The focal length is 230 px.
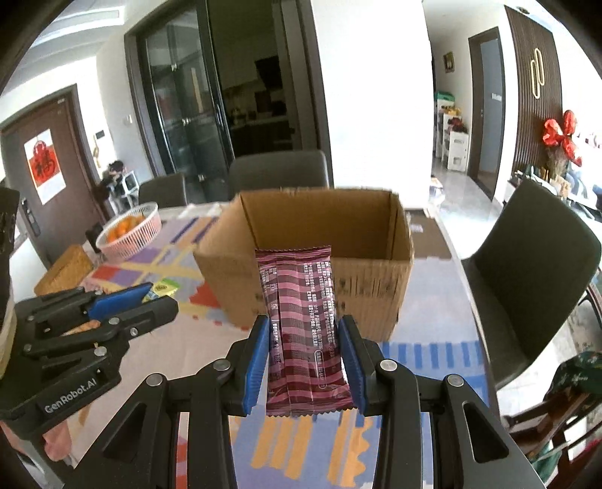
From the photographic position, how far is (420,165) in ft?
3.805

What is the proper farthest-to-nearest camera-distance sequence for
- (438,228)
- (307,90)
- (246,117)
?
1. (246,117)
2. (307,90)
3. (438,228)

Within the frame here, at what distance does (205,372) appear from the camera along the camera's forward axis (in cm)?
6.8

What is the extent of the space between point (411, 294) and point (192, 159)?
6.277ft

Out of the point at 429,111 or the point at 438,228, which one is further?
the point at 429,111

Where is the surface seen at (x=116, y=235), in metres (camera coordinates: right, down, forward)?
(-0.574, -0.072, 0.536)

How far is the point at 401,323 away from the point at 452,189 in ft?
8.931

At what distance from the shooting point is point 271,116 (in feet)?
9.996

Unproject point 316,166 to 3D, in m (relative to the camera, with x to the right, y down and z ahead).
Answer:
(0.039, -0.301, 0.712)

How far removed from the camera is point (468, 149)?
7.930ft

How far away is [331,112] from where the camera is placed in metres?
1.090

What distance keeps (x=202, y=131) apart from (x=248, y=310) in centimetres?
170.7

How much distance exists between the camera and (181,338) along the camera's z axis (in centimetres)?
32.7

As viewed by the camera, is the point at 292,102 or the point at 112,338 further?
the point at 292,102

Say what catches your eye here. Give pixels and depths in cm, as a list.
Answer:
- box (301, 222): 35.2 cm
- wafer pack (303, 324): 11.3 cm

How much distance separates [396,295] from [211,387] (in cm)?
19.2

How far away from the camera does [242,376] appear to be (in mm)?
70

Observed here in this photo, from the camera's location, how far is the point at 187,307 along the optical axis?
0.379 meters
